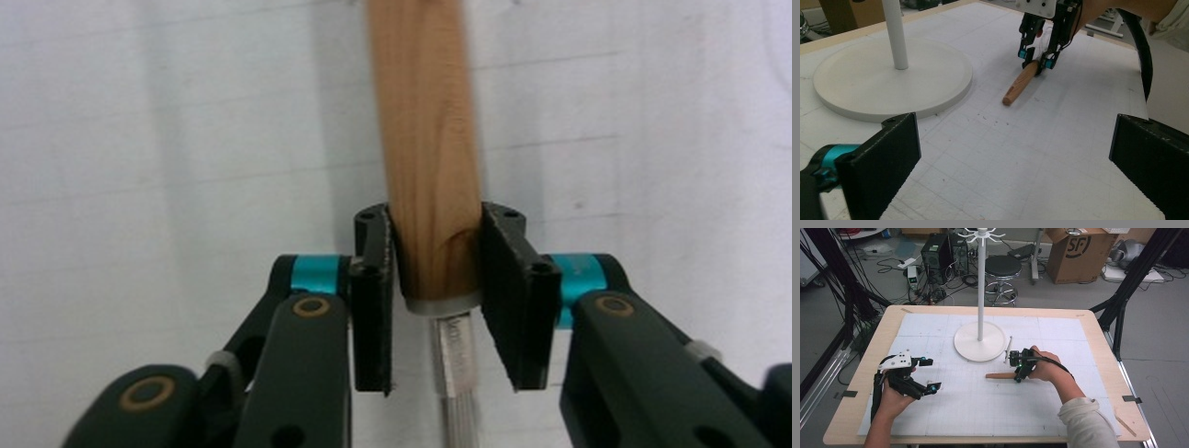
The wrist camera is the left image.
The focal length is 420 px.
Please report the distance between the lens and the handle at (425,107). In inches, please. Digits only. 3.2
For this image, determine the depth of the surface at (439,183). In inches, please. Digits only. 3.3
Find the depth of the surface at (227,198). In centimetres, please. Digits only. 10.4
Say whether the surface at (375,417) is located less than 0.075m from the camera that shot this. no
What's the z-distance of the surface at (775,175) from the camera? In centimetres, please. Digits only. 10.0
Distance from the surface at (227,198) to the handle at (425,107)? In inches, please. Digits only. 2.2
